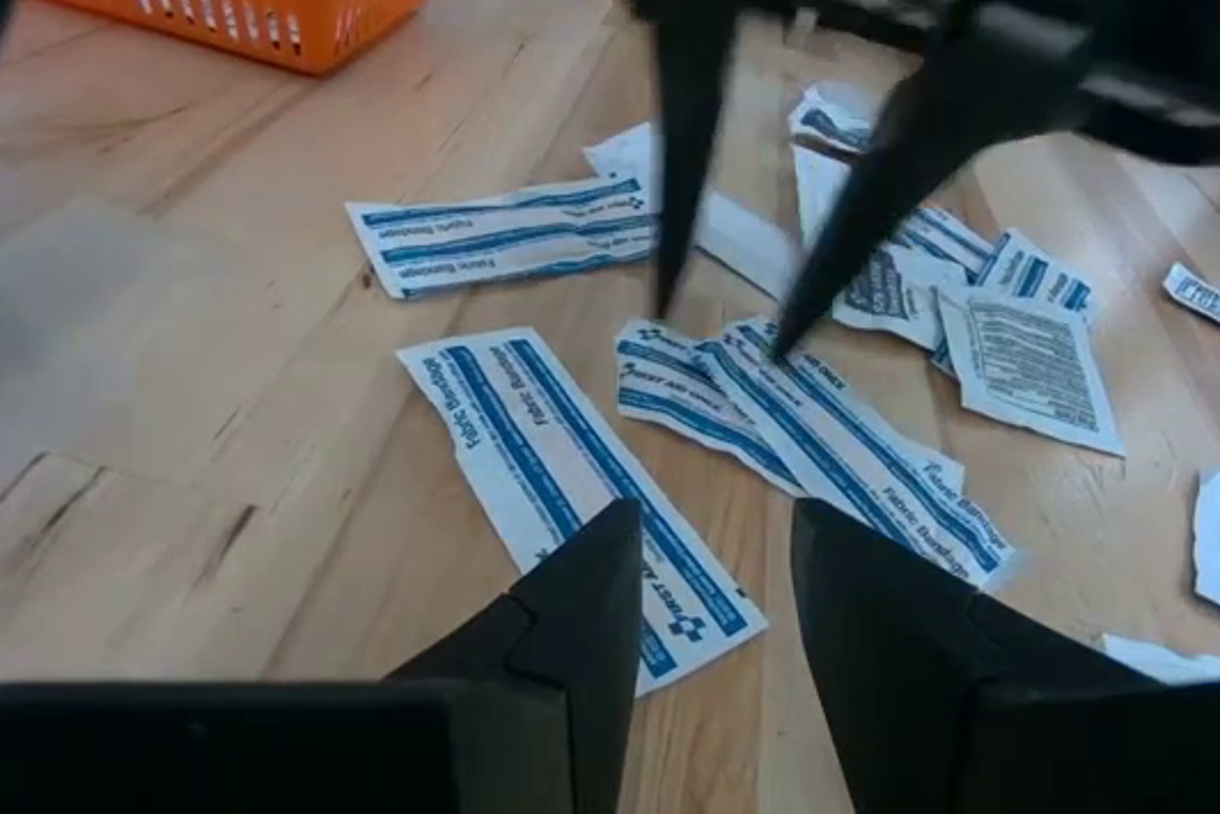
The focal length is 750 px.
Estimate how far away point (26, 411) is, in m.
0.133
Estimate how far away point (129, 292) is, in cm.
15.9
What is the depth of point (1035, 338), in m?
0.217
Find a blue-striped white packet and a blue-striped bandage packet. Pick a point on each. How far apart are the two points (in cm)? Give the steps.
Blue-striped white packet: at (819, 425), depth ~ 17.6 cm
Blue-striped bandage packet: at (673, 397), depth ~ 17.3 cm
Gap across the image ~ 3.6 cm
Depth gap = 17.6 - 17.3 = 0.3 cm
Distance = sqrt(gap across the image**2 + depth gap**2) = sqrt(3.6**2 + 0.3**2) = 3.6 cm
